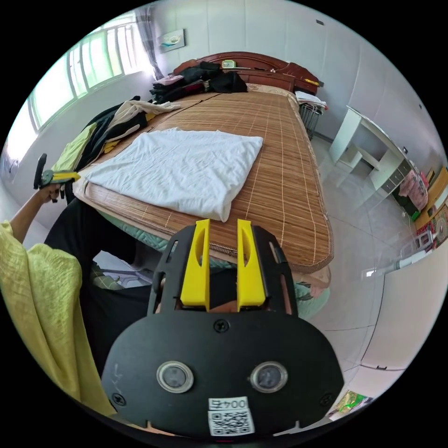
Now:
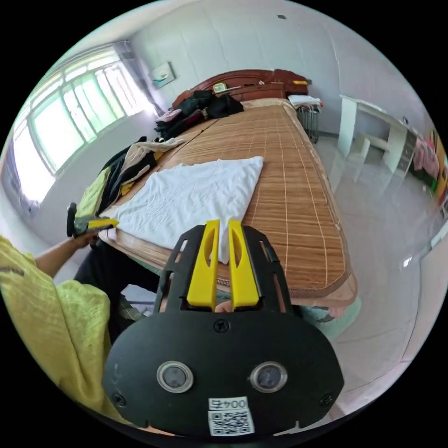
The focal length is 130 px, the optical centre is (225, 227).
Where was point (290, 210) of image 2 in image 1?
[286, 193]
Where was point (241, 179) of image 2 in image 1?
[241, 154]
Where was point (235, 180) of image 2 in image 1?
[234, 153]
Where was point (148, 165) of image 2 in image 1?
[138, 125]
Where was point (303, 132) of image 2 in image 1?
[303, 127]
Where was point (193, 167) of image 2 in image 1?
[189, 133]
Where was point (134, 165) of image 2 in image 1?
[123, 123]
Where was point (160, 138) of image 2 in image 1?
[154, 101]
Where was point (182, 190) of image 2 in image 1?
[176, 153]
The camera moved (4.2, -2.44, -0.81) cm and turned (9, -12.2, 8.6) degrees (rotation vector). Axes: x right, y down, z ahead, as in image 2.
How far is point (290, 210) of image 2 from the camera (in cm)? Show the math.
Match in image 1: (286, 193)
Lens distortion: too large to triangulate
Depth ≈ 24.7 cm
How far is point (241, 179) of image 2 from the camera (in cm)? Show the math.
Match in image 1: (241, 154)
Lens distortion: too large to triangulate
Depth ≈ 33.5 cm
